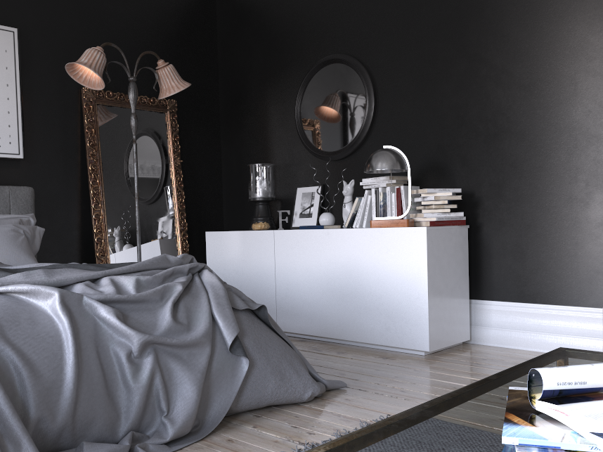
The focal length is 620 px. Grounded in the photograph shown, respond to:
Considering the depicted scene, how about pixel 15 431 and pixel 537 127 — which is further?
pixel 537 127

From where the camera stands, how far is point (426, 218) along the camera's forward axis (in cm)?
443

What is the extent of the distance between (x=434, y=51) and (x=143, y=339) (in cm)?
332

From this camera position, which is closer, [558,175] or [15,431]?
[15,431]

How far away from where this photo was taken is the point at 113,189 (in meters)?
5.62

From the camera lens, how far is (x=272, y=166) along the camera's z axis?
5.92 meters

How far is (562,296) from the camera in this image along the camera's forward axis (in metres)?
4.20

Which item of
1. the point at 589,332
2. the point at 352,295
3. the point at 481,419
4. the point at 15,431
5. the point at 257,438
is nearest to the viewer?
the point at 481,419

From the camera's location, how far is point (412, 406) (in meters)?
3.08

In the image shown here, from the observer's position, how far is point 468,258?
4557 millimetres

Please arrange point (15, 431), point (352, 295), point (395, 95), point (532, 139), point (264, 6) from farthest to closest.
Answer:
point (264, 6)
point (395, 95)
point (352, 295)
point (532, 139)
point (15, 431)

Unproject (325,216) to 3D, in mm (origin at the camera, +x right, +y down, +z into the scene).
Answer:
(195, -75, 5176)

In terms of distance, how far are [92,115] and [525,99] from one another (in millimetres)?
3596

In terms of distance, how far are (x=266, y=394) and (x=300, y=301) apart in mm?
1971

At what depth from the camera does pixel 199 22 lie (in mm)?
6494

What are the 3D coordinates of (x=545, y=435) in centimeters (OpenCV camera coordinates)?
(31, 27, 79)

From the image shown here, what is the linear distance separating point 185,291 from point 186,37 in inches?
158

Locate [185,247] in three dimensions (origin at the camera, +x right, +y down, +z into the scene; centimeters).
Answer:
(-114, 21, 609)

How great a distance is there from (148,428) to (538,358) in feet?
5.71

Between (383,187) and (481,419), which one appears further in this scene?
(383,187)

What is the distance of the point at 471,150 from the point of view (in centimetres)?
465

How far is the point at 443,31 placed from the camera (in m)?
4.79

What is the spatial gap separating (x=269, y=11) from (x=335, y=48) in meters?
0.97
